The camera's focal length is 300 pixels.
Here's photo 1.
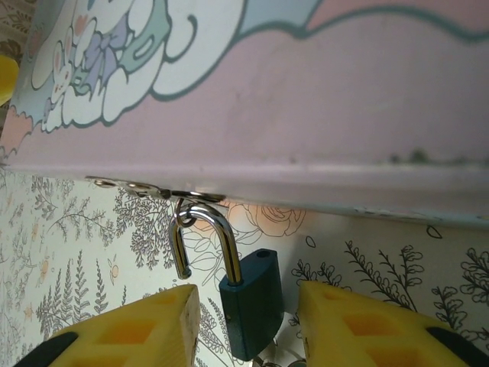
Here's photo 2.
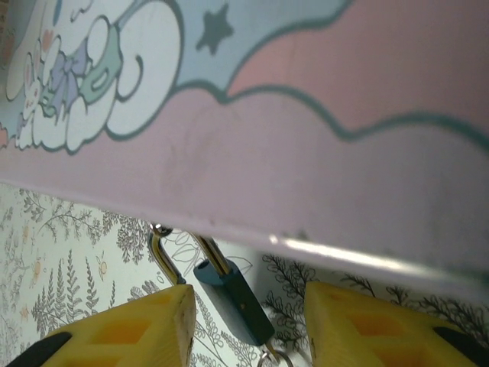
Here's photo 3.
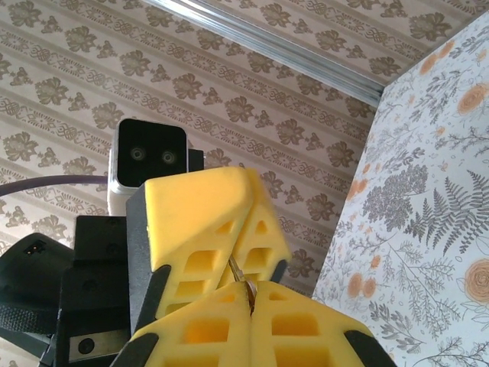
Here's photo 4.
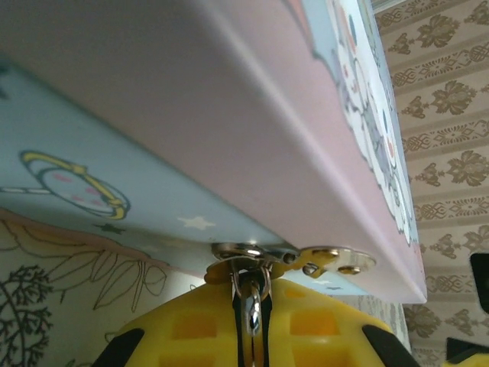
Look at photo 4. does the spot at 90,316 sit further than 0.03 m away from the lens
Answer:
yes
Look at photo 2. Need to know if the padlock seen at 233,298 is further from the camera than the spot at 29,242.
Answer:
no
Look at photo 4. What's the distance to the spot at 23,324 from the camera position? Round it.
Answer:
Close to 0.07 m.
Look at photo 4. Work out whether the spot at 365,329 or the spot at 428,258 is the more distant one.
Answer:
The farther one is the spot at 428,258.
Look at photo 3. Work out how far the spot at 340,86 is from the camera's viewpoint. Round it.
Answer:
I'd estimate 0.75 m.
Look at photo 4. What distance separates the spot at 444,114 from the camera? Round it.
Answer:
It's 0.58 m away.
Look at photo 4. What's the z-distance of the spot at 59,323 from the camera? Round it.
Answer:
The depth is 0.07 m.
